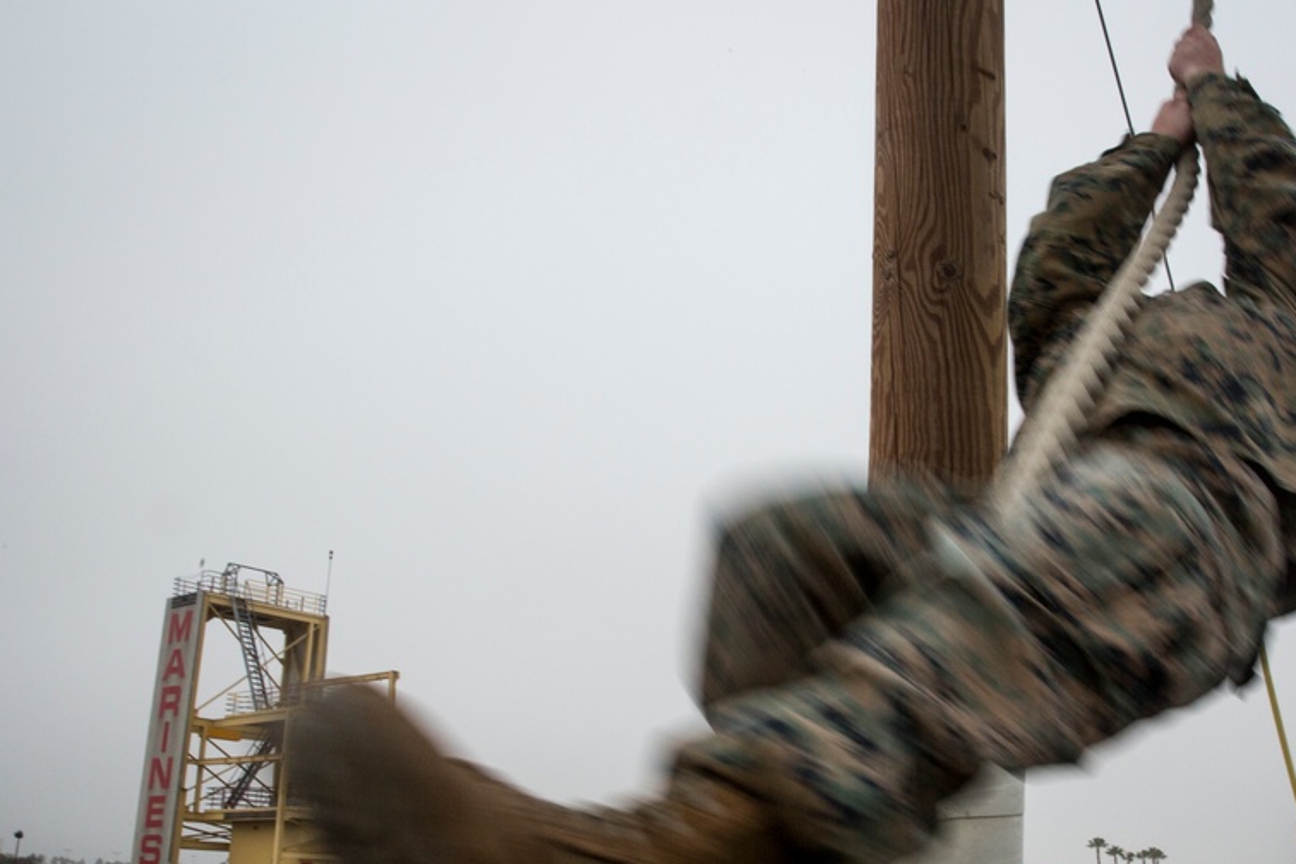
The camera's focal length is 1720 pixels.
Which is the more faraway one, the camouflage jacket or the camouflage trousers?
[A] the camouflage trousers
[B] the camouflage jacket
[B]

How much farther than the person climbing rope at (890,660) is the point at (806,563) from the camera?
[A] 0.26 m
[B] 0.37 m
[B]

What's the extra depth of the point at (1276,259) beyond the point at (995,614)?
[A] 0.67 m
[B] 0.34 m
[A]

